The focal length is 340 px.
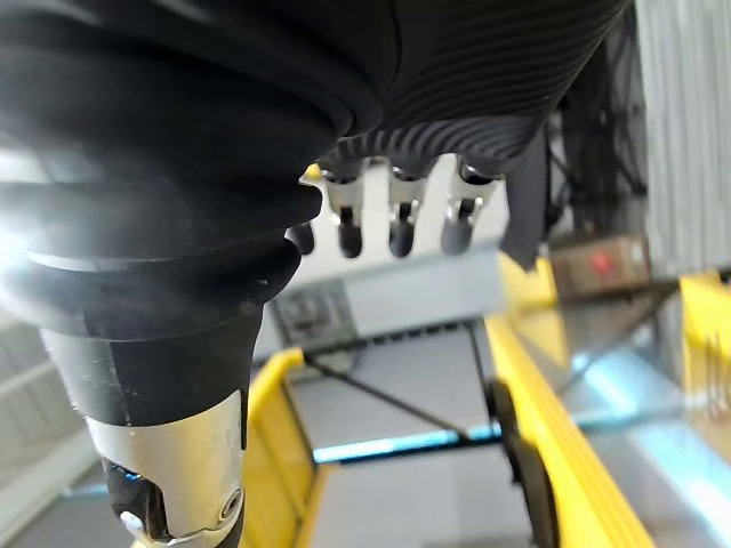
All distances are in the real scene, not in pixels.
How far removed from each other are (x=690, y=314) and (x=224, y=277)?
3.843 ft

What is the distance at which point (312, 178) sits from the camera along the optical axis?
0.422 ft

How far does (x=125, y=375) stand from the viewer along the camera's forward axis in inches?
2.49

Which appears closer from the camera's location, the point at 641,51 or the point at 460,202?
the point at 460,202

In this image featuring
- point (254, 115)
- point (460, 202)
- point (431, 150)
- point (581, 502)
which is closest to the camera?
point (254, 115)

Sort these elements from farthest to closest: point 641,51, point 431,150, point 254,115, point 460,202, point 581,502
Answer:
point 641,51 → point 581,502 → point 460,202 → point 431,150 → point 254,115

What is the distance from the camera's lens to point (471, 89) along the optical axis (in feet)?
0.211

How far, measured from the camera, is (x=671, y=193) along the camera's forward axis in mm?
1157

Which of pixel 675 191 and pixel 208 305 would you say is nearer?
pixel 208 305

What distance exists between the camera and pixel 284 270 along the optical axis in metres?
0.071

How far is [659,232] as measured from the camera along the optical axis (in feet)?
4.118

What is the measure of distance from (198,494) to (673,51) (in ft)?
5.009

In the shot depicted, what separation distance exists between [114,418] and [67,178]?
0.152 ft

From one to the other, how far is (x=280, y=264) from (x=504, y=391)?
950mm

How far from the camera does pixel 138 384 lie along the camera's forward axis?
65 millimetres

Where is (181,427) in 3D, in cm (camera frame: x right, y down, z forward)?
(-3.6, 2.8, 7.1)

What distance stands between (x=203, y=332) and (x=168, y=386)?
1.4cm

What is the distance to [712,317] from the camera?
2.601 ft

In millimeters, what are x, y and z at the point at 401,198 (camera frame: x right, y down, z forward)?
(18, -38, 147)

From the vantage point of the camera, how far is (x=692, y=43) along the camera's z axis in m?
0.928

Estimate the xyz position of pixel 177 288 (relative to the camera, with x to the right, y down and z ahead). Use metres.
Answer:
(-0.029, 0.000, 0.057)
